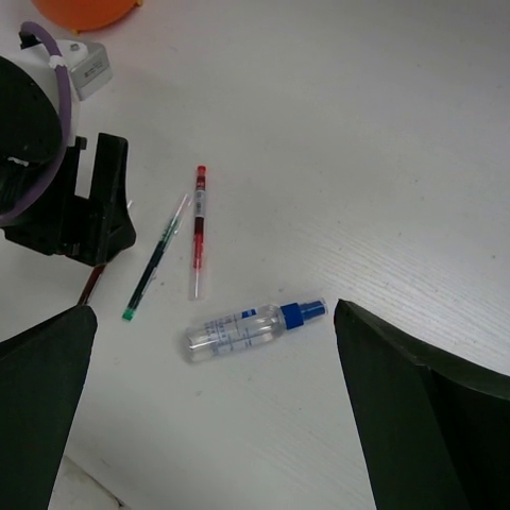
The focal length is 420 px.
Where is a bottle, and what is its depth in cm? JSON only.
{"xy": [243, 329], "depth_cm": 37.2}
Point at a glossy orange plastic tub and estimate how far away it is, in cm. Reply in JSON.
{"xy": [73, 15], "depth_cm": 48.2}
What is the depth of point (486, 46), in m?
0.454
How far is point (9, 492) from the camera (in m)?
0.092
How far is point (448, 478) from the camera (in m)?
0.073
